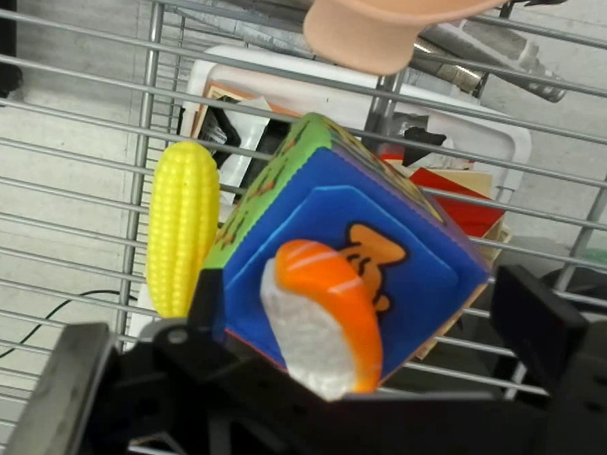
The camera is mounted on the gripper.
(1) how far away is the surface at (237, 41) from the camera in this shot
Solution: 71cm.
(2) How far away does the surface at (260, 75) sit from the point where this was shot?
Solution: 57cm.
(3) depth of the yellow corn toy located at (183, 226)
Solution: 21cm.
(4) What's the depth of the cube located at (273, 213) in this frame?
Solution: 16cm.
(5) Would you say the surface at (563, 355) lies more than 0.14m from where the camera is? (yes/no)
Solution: No.
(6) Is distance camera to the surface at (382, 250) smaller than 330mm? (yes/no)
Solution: Yes.
